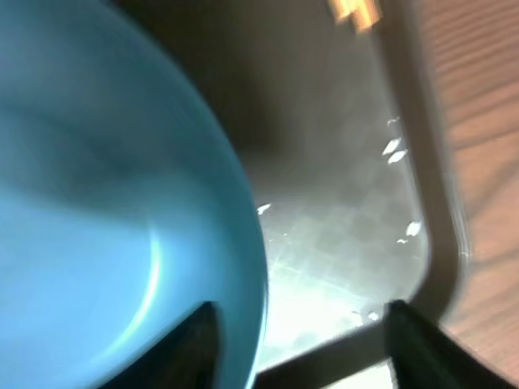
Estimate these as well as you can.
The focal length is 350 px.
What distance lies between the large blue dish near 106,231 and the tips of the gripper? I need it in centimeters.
about 8.7 cm
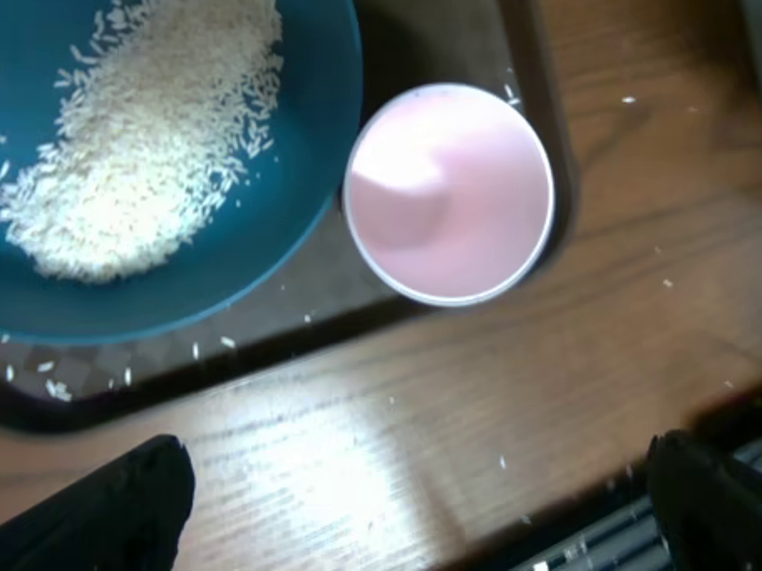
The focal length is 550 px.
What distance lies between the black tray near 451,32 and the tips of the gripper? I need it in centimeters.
about 23.1 cm
